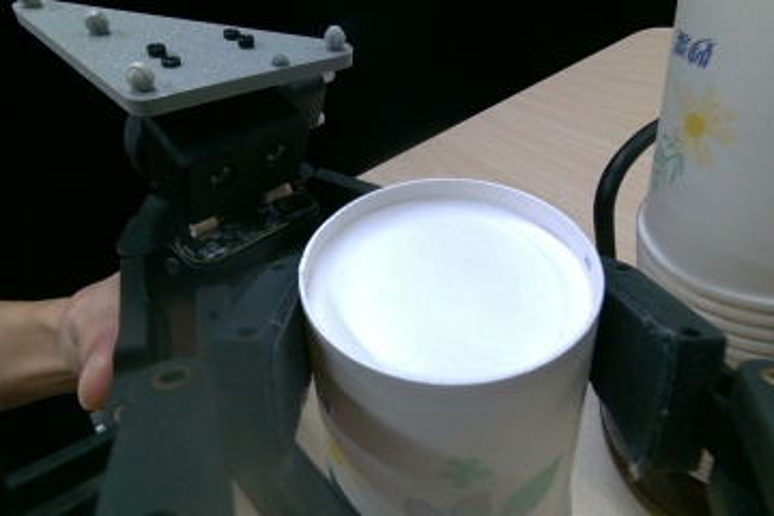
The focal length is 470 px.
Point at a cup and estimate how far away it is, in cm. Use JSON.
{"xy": [452, 274], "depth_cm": 8.5}
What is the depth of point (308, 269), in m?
0.08
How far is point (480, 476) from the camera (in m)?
0.08
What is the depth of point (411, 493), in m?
0.08
